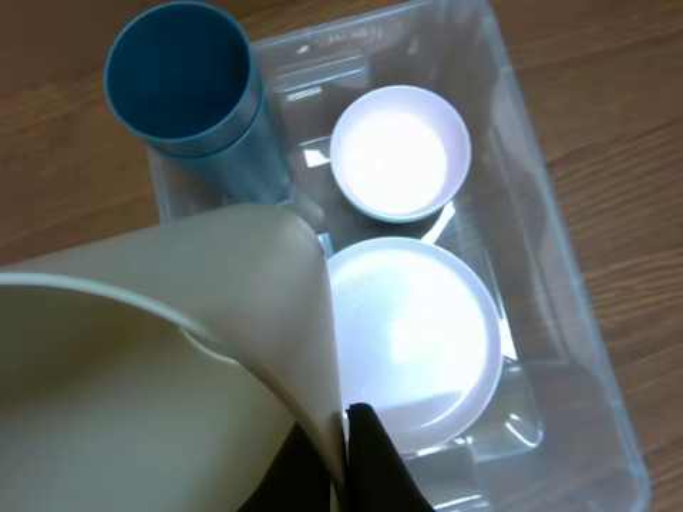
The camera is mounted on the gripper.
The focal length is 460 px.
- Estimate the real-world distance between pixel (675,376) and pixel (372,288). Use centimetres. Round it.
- Approximately 29 centimetres.
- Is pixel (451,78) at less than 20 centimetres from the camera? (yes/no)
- no
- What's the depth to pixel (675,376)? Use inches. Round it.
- Maybe 16 inches.
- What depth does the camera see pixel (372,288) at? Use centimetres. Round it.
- It's roughly 42 centimetres from the lens.
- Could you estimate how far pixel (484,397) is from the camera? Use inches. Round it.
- 16 inches.
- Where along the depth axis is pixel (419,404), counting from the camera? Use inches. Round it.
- Its depth is about 16 inches.
